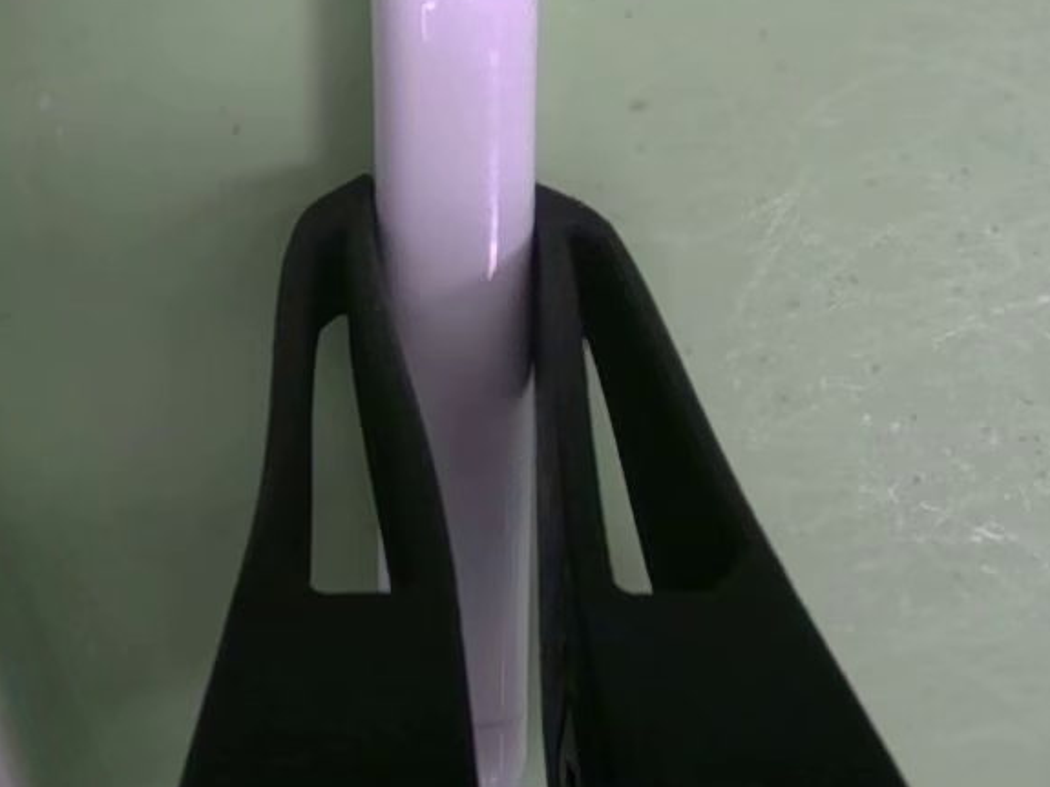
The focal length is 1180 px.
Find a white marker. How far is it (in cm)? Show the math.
Location: (451, 10)
Edges: (377, 201), (534, 200)
Size in pixels = √((534 − 377)² + (201 − 200)²) = 157 px
Real size ≈ 1.5 cm
Depth = focal length × real size / size in pixels = 1180 × 1.5 / 157 = 11.3 cm
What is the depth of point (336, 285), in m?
0.109
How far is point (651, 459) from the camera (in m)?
0.094
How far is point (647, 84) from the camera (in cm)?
12.4
